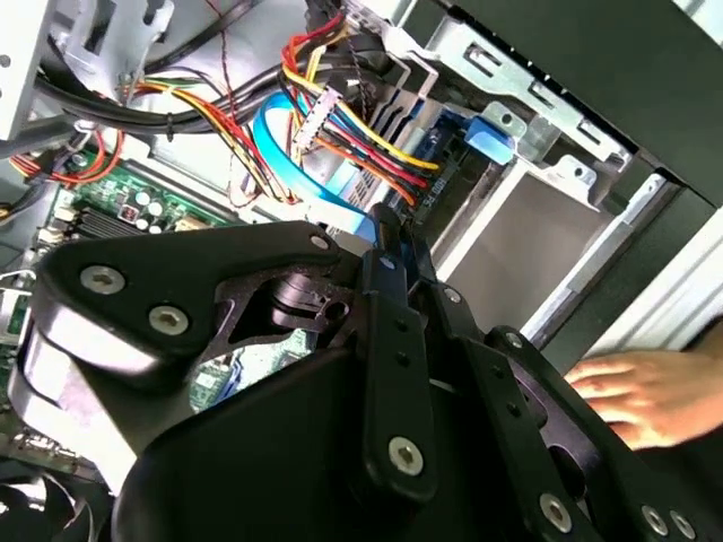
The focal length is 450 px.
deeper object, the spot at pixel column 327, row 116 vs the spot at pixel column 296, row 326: spot at pixel column 327, row 116
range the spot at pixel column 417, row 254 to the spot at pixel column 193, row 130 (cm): 16.4
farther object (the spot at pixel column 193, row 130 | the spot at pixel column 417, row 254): spot at pixel column 193, row 130
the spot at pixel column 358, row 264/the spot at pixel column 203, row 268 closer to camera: spot at pixel column 203, row 268
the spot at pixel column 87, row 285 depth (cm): 6.8
